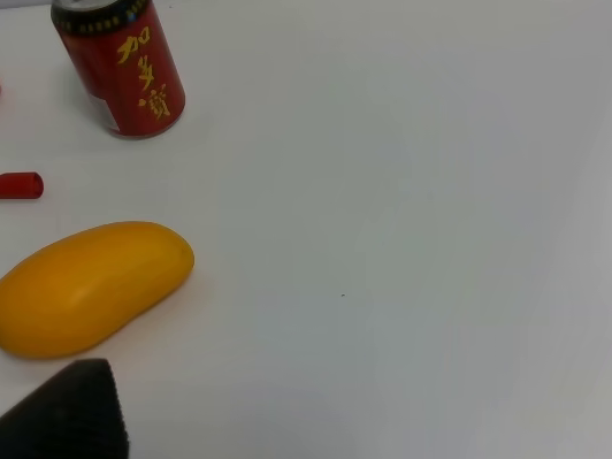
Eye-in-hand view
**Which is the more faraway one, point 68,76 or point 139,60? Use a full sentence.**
Of point 68,76 and point 139,60, the more distant from the viewpoint is point 68,76.

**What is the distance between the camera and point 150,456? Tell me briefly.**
The camera is separated from point 150,456 by 36 cm.

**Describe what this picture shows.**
A red drink can with gold Chinese characters, a smooth yellow-orange fruit-like object and the end of a thin red object lie at the left of a pale grey-white surface, with a black shape in the lower-left corner.

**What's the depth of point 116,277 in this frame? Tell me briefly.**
Point 116,277 is at a depth of 38 cm.

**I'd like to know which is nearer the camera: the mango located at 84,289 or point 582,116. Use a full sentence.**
Between the mango located at 84,289 and point 582,116, the one more in the foreground is the mango located at 84,289.

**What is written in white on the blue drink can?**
The can is actually red, and the Chinese characters on it are gold.

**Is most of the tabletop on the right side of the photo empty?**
Yes, the right side of the tabletop is bare.

